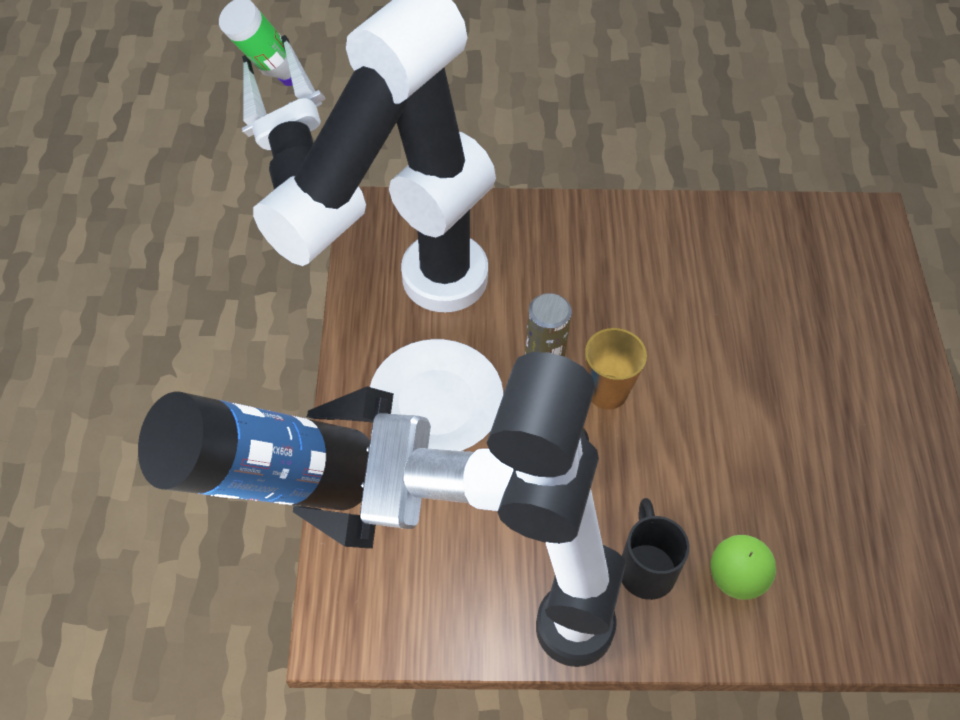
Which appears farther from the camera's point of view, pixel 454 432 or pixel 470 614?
pixel 454 432

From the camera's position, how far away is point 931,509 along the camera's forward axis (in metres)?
1.29

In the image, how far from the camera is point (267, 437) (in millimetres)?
969

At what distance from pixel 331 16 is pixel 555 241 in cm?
155.3

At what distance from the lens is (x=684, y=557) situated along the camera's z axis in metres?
1.17

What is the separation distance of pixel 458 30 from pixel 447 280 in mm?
373

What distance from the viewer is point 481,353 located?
1.41 m

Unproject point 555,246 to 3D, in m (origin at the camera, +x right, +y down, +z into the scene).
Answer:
(0.109, -0.164, 1.508)

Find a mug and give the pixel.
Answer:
(655,553)

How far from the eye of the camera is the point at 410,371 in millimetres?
1382

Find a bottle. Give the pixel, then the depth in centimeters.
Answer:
[250,453], 94.9 centimeters

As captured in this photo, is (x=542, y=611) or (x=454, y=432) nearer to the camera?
(x=542, y=611)

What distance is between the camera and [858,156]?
253.0 cm

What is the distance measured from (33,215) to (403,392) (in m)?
1.43

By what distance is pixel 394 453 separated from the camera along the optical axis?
3.155 ft

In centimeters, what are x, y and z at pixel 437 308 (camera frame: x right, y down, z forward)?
(-5.8, -7.1, 143.2)

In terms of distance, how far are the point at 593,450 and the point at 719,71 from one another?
2053mm

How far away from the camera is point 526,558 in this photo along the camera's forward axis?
49.23 inches

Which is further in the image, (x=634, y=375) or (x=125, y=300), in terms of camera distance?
(x=125, y=300)
